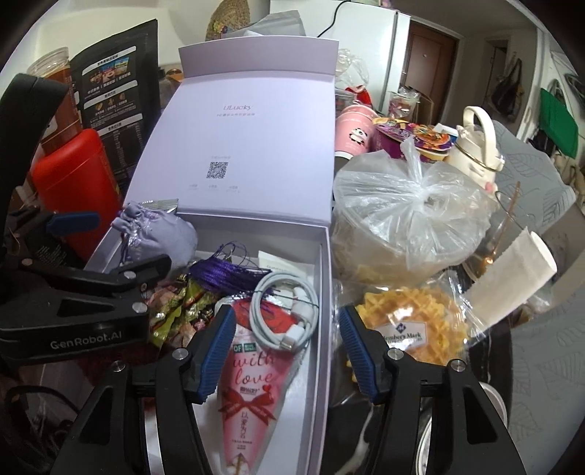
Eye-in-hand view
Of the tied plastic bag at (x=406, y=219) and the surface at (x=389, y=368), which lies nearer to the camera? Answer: the surface at (x=389, y=368)
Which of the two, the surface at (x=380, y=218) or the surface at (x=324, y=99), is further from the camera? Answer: the surface at (x=324, y=99)
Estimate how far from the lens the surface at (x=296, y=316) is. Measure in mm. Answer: roughly 152 mm
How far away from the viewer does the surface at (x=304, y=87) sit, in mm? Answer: roughly 224 mm
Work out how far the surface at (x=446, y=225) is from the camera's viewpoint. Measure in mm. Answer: roughly 145 mm
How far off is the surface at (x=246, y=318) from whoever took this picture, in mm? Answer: roughly 152 mm
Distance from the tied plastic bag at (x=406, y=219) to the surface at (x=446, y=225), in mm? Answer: roughly 38 mm
